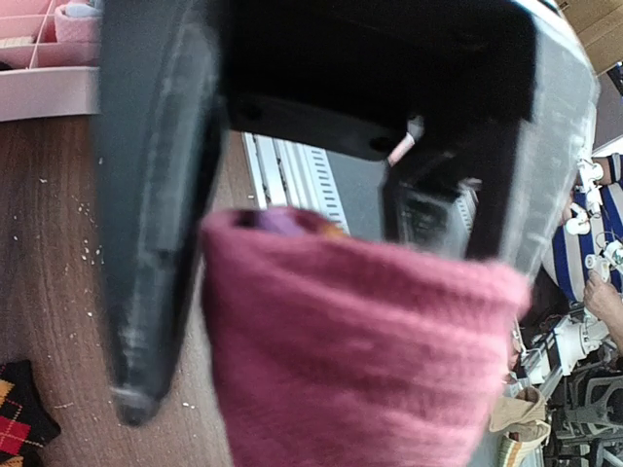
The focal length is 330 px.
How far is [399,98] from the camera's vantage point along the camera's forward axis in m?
0.08

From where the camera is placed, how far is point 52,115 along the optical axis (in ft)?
0.88

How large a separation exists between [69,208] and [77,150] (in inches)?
2.82

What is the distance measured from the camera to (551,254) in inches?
34.16

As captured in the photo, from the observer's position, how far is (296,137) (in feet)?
0.31

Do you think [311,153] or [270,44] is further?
[311,153]

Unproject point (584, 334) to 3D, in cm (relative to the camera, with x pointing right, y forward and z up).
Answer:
(77.6, 72.3, -26.7)

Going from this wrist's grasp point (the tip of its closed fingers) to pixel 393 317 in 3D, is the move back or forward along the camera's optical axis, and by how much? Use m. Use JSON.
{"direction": "back", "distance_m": 0.051}

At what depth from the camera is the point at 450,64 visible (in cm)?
6.2

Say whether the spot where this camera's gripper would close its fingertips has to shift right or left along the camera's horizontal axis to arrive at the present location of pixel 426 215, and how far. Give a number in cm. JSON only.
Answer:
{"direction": "right", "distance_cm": 2.9}

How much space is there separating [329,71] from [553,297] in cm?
112.5

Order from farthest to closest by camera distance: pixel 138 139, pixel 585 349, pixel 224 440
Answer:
pixel 585 349
pixel 224 440
pixel 138 139

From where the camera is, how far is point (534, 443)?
1.512 ft

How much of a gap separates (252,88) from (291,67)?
0.47 inches

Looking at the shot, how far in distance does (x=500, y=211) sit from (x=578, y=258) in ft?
3.25

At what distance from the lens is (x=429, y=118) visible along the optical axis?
0.08 metres

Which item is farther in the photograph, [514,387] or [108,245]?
[514,387]

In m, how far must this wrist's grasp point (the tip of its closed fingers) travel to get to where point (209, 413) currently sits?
0.24

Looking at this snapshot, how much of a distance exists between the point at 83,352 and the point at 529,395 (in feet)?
2.49

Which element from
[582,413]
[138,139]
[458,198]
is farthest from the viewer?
[582,413]

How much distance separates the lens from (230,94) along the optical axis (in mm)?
78

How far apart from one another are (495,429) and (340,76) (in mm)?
622

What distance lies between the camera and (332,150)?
9.9cm

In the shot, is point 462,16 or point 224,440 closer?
point 462,16

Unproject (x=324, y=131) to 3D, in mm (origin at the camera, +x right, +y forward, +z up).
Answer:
(1, 91, 32)

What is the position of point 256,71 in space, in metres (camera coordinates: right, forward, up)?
(-0.016, 0.075, 0.044)

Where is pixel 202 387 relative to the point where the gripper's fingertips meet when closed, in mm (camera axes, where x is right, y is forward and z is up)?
(-114, 189, -87)
